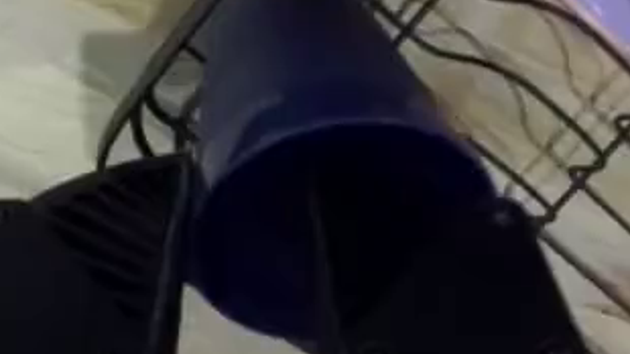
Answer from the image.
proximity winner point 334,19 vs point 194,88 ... point 334,19
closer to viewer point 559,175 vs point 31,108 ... point 31,108
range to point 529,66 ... 34 cm
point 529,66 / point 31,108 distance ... 21 cm
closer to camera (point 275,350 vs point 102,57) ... point 102,57
